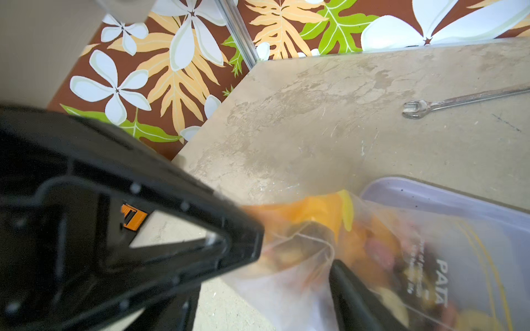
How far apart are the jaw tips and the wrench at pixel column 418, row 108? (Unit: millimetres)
My estimate: 288 mm.

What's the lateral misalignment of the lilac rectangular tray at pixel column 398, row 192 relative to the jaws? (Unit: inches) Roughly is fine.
Roughly 6 in to the right for the lilac rectangular tray at pixel column 398, row 192.

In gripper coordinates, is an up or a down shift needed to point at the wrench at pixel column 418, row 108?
In the gripper's frame, pointing straight at the wrench at pixel column 418, row 108 requires the gripper to move up.

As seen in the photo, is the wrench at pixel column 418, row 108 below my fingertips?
No.

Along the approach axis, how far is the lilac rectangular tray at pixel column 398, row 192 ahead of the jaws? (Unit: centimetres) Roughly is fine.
11 cm forward.

